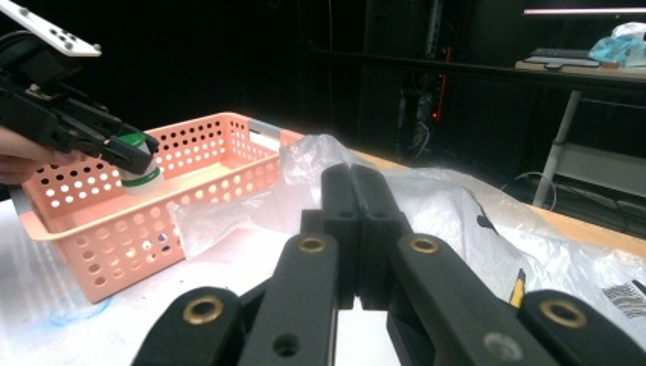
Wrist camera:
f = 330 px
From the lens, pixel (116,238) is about 28.9 centimetres away.
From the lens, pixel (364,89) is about 146.4 centimetres away.
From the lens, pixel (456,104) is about 192.9 centimetres away.
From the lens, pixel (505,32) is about 167.3 centimetres away.
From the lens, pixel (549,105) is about 149.6 centimetres away.
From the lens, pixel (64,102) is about 31.0 centimetres away.
